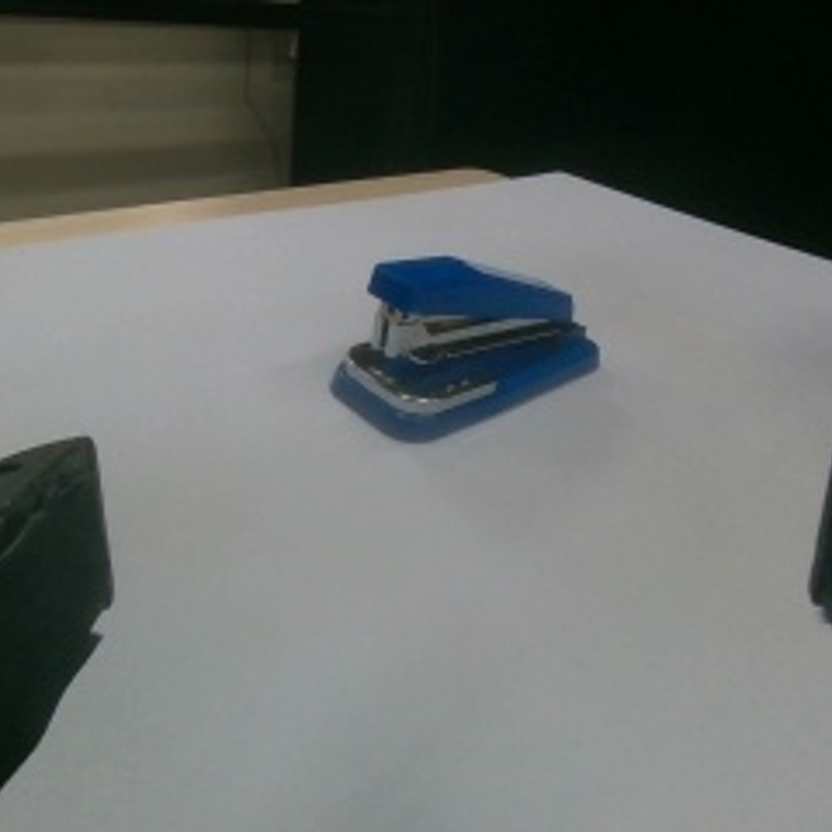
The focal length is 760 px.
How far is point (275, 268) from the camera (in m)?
0.43
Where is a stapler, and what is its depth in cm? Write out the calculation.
Pixel: (480, 341)
Endpoints: (448, 430), (494, 270)
Apparent span = √((494 − 448)² + (430 − 270)²) = 166 px
Physical span ≈ 6.9 cm
Distance = focal length × physical span ÷ apparent span = 760 × 6.9 ÷ 166 = 31.6 cm
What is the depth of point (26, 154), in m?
1.45
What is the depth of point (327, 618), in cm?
21.5
